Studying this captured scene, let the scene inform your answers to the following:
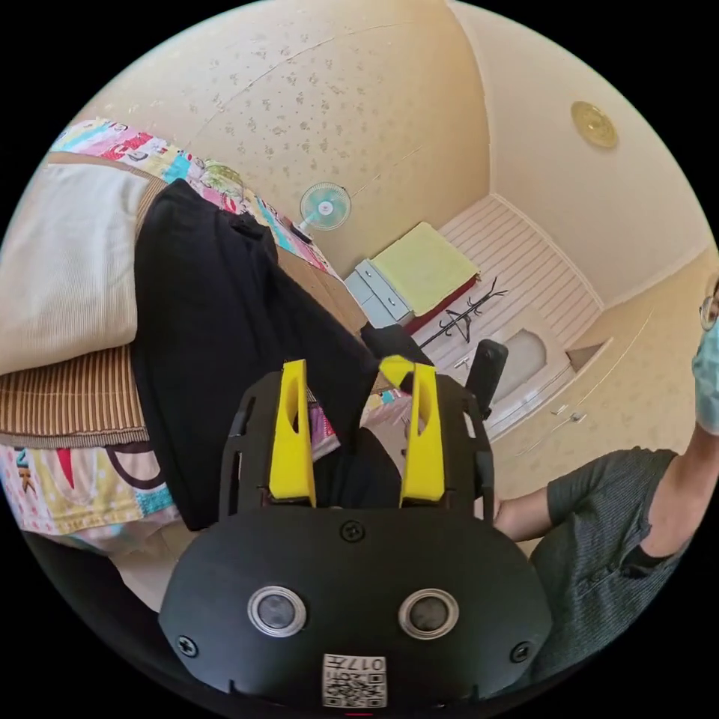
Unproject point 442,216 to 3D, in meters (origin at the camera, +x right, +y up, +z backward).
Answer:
(1.182, 2.192, -2.503)

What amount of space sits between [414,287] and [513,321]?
1394mm

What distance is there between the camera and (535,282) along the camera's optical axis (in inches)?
85.81

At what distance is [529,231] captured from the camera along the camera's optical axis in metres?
2.161

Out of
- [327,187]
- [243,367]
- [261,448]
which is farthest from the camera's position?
[327,187]

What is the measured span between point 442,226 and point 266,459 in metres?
3.574

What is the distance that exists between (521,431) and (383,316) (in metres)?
1.859

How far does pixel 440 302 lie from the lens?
239.4 cm

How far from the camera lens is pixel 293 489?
0.061m

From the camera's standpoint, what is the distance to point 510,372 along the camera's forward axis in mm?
2337

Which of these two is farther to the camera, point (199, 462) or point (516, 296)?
point (516, 296)

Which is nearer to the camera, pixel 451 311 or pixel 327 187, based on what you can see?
pixel 327 187

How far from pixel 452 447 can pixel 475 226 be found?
11.753 feet

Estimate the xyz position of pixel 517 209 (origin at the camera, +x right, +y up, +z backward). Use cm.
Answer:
(237.6, 239.9, -213.3)

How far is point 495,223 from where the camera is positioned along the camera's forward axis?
2.345m

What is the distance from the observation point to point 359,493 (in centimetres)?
44.6

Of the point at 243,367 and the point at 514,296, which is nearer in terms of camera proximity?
the point at 243,367

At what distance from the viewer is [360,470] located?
498 millimetres

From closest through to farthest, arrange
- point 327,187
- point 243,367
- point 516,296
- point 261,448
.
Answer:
point 261,448, point 243,367, point 327,187, point 516,296

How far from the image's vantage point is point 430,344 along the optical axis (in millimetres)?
2671

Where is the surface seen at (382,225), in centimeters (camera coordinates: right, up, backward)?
(25.2, 170.6, -222.5)

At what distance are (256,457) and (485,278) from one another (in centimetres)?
314.1

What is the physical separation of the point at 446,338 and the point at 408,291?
2.567 ft
